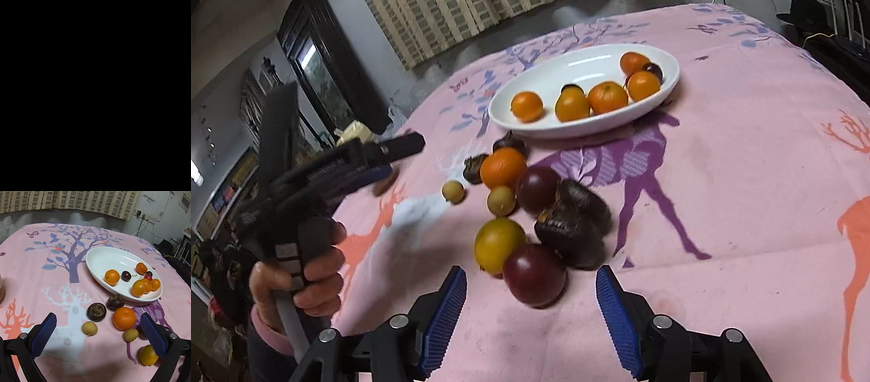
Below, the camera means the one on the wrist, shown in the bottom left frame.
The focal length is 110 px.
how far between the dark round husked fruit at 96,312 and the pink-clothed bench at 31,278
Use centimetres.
17.6cm

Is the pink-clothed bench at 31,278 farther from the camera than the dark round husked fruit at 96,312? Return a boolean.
true

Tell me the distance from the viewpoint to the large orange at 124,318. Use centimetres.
17.8cm

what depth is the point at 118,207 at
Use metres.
0.762m

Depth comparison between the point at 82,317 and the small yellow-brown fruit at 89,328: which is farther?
the point at 82,317

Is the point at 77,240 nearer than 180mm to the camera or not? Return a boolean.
false

